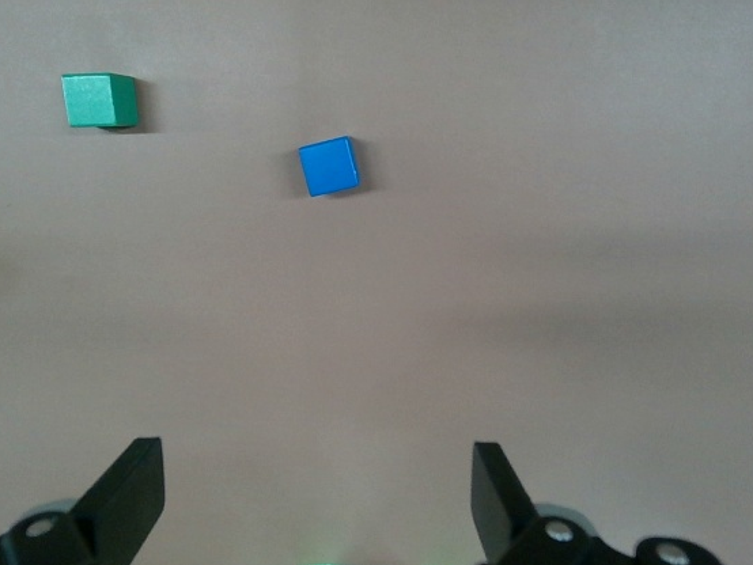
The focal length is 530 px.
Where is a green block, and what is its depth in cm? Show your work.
Pixel: (99, 99)
Edge pixels: (99, 74), (99, 126)
Size in the image = 126 - 74 = 52 px
Real size ≈ 4.9 cm
Distance from the camera = focal length * real size / size in the image = 530 * 4.9 / 52 = 49.9 cm
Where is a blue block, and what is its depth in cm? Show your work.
Pixel: (329, 163)
Edge pixels: (323, 141), (336, 191)
Size in the image = sqrt((336 - 323)^2 + (191 - 141)^2) = 52 px
Real size ≈ 5.0 cm
Distance from the camera = focal length * real size / size in the image = 530 * 5.0 / 52 = 51.0 cm
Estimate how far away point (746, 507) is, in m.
0.642
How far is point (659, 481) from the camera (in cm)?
63.8
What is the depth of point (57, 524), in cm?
10.6
